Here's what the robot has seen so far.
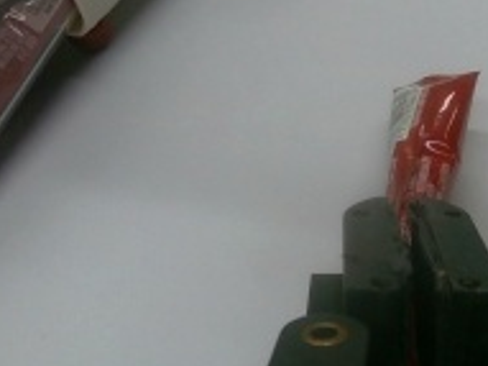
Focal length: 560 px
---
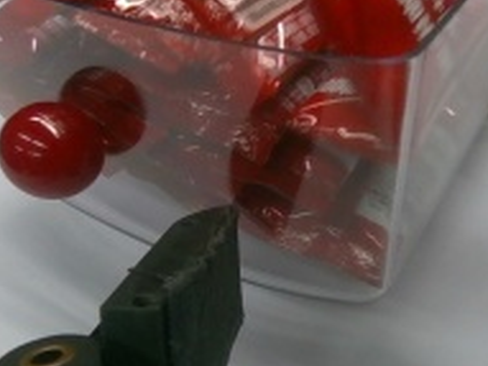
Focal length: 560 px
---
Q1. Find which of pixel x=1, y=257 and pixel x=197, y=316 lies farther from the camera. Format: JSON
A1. {"estimate": "pixel x=1, y=257"}

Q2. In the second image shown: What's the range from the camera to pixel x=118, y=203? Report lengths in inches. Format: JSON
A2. {"estimate_in": 6}

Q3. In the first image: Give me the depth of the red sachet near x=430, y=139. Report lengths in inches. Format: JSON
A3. {"estimate_in": 5}

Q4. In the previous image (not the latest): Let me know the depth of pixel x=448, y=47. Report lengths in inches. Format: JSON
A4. {"estimate_in": 8}

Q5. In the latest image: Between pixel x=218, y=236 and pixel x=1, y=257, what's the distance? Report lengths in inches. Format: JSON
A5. {"estimate_in": 4}

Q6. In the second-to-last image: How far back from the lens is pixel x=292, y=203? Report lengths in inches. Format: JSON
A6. {"estimate_in": 7}

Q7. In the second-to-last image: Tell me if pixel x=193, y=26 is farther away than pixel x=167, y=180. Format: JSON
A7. {"estimate": true}

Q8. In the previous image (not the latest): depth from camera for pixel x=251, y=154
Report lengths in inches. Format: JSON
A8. {"estimate_in": 7}

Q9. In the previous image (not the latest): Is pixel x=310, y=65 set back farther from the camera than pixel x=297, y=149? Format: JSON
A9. {"estimate": true}

